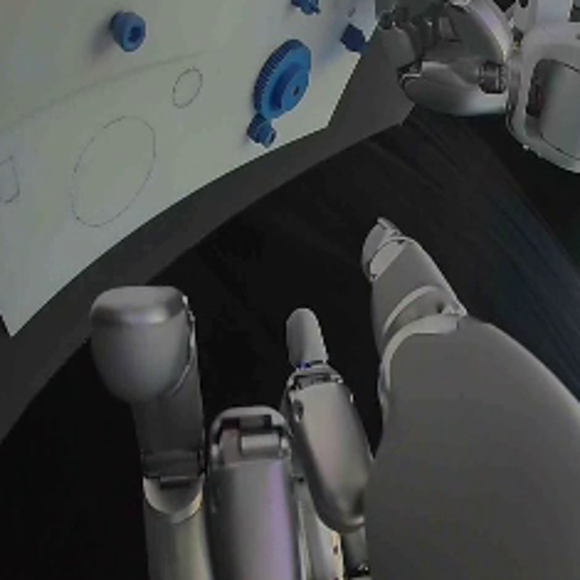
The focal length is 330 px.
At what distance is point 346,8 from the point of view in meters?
0.286

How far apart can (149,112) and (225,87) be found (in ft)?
0.219

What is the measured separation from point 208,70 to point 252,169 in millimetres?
160

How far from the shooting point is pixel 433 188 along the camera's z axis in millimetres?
1400

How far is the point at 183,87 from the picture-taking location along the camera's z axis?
0.213 meters

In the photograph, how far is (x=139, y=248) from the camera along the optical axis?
0.940 ft

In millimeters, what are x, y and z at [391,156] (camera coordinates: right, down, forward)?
(398, -462, 1344)

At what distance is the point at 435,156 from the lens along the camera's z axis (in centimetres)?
159.9

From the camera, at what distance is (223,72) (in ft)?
0.768

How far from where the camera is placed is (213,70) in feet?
0.737

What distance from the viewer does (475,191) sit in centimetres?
161.4

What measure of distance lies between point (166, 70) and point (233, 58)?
0.057m

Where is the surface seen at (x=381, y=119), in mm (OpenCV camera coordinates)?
(164, -278, 632)

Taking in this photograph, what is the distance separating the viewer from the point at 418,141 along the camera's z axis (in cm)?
157.7

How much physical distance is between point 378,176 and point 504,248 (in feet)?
2.579

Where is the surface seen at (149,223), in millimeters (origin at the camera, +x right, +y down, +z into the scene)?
(-119, -47, 280)
